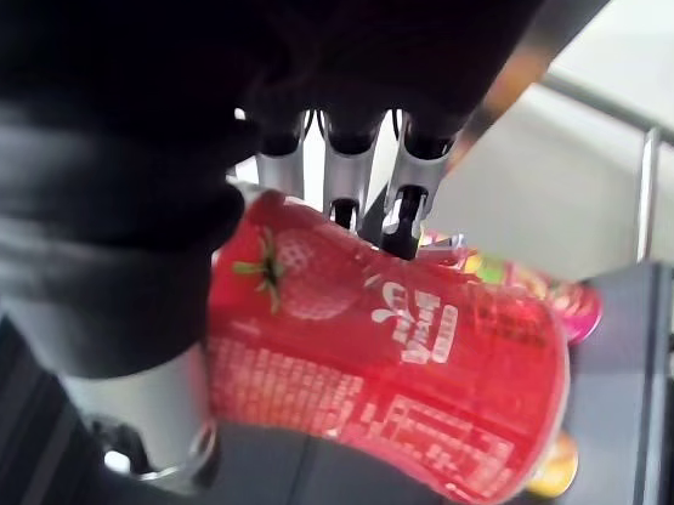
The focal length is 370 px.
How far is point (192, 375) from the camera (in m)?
0.074
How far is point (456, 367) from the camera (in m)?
0.094
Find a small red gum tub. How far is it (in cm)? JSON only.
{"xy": [388, 363], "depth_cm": 9.1}
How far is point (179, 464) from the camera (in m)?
0.080
